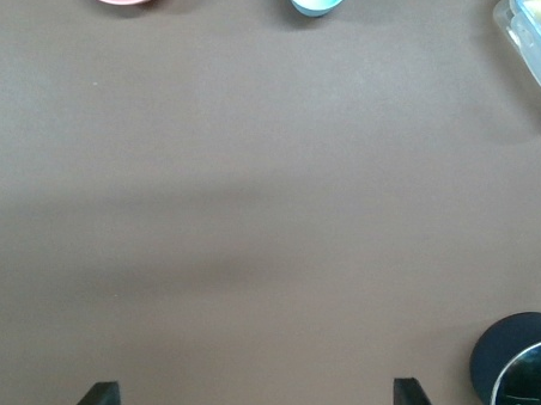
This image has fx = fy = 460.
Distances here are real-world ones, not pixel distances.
* **line length the spot at pixel 308,129 to the spot at pixel 503,110:** 24 cm.
* **range the spot at pixel 293,135 to the spot at pixel 401,59:** 16 cm.
* **3D dist the spot at pixel 508,239 to the spot at pixel 540,137:** 13 cm.
* **depth to the spot at pixel 284,265:** 61 cm.
* **sensor-to-spot at pixel 503,110 distance:** 56 cm.
* **the spot at pixel 401,59 distance to camera:** 56 cm.
* **measured depth of the spot at pixel 308,129:** 58 cm.
